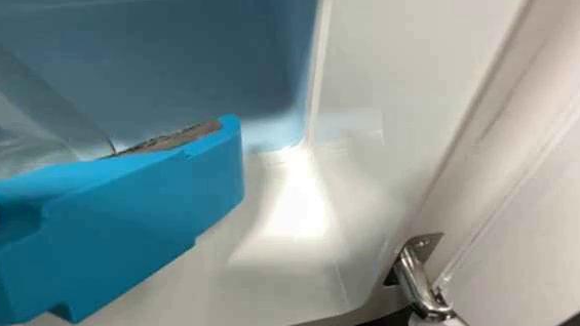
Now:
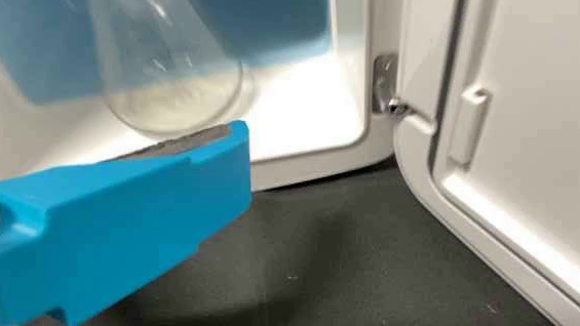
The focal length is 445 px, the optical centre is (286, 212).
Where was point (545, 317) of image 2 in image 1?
out of view
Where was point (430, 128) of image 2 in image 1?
out of view
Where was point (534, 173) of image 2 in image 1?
out of view
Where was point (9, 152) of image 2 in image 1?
out of view
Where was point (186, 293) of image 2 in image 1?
out of view
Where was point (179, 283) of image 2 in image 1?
out of view
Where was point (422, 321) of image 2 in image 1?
out of view
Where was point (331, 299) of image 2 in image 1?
out of view
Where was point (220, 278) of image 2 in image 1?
out of view
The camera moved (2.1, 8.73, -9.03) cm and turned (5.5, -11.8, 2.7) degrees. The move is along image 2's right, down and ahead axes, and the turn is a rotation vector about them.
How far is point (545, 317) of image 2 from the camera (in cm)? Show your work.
Match in image 1: out of view, so can't triangulate
Depth ≈ 20.0 cm
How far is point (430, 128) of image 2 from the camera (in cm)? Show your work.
Match in image 1: out of view, so can't triangulate
Depth ≈ 20.0 cm
